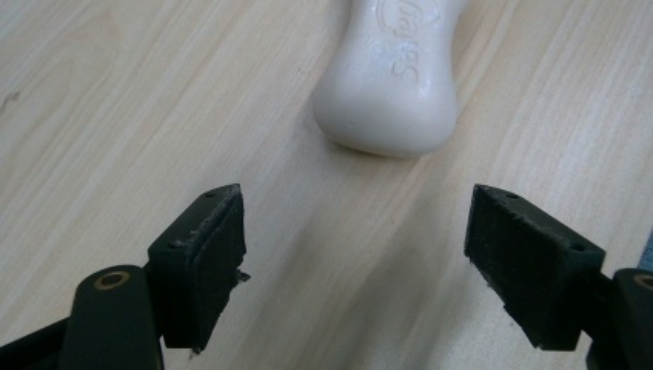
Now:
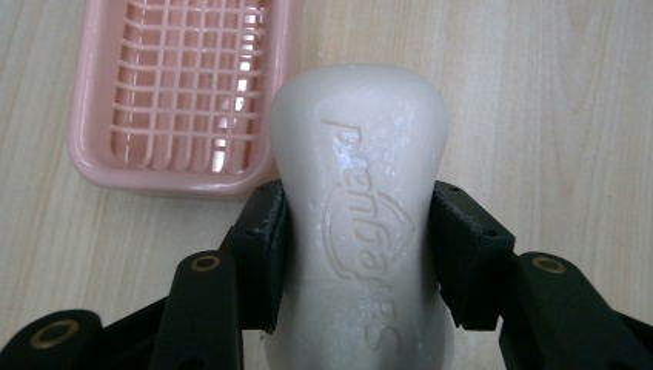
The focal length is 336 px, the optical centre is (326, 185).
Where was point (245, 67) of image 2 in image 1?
out of view
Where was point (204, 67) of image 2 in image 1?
out of view
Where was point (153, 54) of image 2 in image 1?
out of view
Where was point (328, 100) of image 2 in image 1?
out of view
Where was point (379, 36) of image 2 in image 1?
out of view
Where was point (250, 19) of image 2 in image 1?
out of view
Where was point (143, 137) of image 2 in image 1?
out of view
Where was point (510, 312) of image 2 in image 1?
on the gripper
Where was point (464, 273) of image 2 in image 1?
on the gripper
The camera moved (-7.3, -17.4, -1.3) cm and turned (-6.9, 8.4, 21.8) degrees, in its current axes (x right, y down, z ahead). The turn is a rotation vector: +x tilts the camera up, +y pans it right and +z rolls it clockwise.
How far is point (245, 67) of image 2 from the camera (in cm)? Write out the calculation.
Same point in image 1: out of view, so can't triangulate
Depth by eye: about 14.8 cm
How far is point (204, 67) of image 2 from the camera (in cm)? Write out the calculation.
Same point in image 1: out of view, so can't triangulate
Depth by eye: about 15.1 cm
